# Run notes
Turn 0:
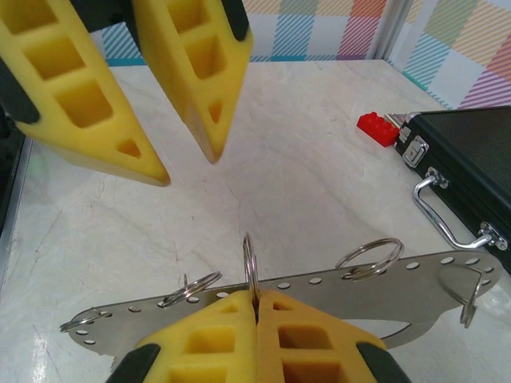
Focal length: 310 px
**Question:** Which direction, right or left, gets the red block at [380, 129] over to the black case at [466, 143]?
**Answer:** right

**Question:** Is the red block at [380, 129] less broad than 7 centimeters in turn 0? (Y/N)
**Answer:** Y

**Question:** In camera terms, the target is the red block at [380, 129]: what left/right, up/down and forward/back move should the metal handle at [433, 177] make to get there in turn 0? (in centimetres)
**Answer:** left 3.4 centimeters, then up 7.9 centimeters, then forward 8.6 centimeters

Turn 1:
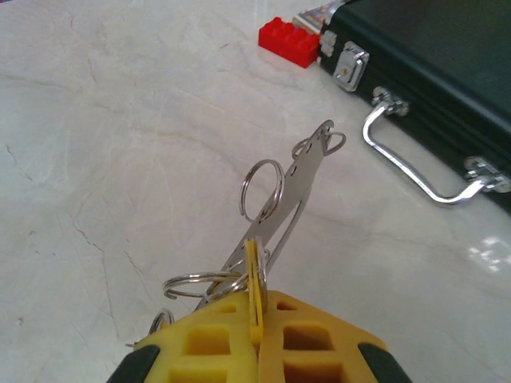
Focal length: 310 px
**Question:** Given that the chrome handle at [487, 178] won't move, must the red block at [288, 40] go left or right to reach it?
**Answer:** right

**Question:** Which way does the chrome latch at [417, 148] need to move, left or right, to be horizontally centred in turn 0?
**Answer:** left

